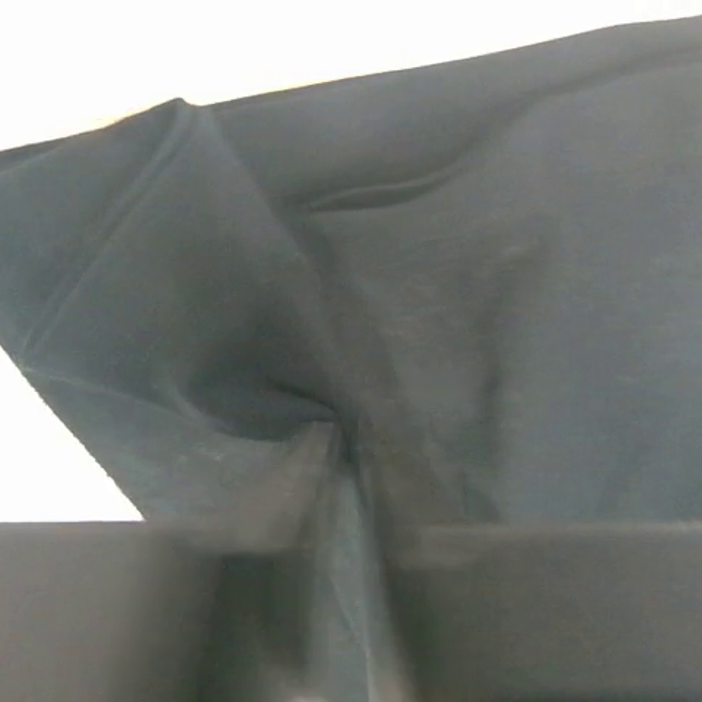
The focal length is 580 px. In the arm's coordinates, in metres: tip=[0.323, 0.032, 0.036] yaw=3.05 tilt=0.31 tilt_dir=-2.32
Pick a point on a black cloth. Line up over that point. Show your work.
Black cloth: pixel (537, 263)
Going straight down, the gripper lands at: (334, 394)
Offset right in the image ≈ 0.053 m
Offset up in the image ≈ 0.035 m
Image right, in the arm's axes = (cos(yaw), sin(yaw)) = (cos(3.05), sin(3.05)) = (-0.996, 0.091)
Image up, in the arm's axes = (-sin(yaw), cos(yaw)) = (-0.091, -0.996)
Move = offset right × image right + offset up × image up = 0.053 × (-0.996, 0.091) + 0.035 × (-0.091, -0.996) = (-0.056, -0.030) m
New position = tip + move = (0.323, 0.032) + (-0.056, -0.030) = (0.267, 0.002) m
Distance to move = √((-0.056)² + (-0.030)²) = 0.064 m
Lined up already (within 0.02 m)? 0.064 ≥ 0.02, so no
